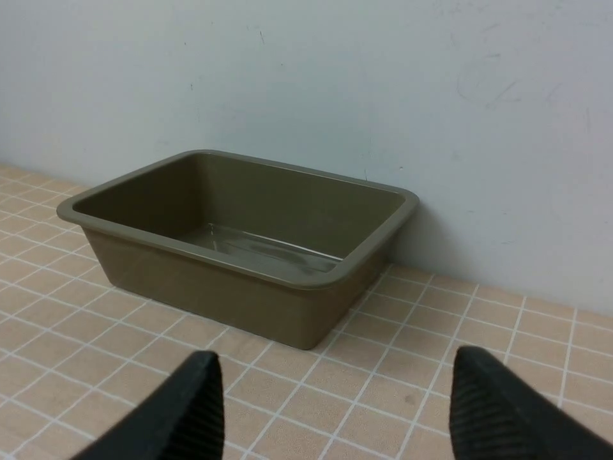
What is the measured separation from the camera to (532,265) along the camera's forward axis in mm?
578

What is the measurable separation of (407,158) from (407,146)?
0.040 feet

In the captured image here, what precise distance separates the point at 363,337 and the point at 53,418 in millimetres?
258

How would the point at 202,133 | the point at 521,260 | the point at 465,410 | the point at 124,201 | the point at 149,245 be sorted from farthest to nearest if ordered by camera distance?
1. the point at 202,133
2. the point at 124,201
3. the point at 521,260
4. the point at 149,245
5. the point at 465,410

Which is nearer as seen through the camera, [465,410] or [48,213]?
[465,410]

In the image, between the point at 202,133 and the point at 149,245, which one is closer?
the point at 149,245

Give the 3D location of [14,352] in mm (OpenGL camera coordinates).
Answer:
(-250, -105, -502)

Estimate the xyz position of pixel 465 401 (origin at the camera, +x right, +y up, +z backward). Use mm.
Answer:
(29, -32, -106)

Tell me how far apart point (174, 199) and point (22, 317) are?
8.34 inches

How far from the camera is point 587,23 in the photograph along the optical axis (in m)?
0.478

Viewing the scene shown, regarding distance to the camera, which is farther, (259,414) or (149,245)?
(149,245)

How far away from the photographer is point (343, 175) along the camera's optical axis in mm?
646

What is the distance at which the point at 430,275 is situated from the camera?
62.4 cm

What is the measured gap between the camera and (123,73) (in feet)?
2.442

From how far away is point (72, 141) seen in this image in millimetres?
839

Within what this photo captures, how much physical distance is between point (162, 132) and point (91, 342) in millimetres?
324

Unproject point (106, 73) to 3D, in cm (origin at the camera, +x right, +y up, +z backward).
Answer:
(-25.7, 20.1, -75.8)

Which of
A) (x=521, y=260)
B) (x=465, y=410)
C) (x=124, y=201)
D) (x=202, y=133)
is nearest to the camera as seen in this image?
(x=465, y=410)

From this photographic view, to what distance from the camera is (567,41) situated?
0.490 m

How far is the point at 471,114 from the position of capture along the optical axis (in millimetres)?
551

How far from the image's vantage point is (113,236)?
53.8 centimetres

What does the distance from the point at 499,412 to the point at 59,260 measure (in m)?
0.638

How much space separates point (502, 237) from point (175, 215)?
36.9 cm
